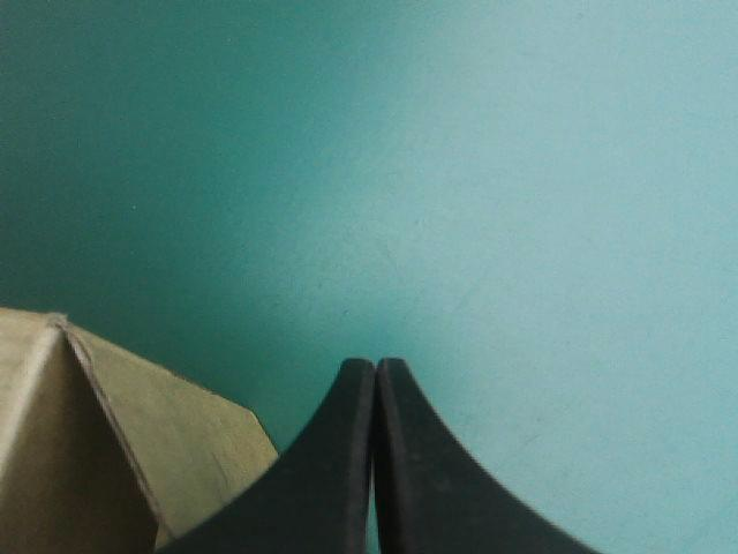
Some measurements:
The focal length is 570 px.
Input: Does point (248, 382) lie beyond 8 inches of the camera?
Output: Yes
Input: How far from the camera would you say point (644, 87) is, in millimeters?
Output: 294 millimeters
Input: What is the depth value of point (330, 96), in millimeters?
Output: 298 millimeters
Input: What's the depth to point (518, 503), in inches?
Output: 2.8 inches
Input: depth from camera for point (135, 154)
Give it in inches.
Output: 11.6 inches
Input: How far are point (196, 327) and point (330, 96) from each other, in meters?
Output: 0.136 meters
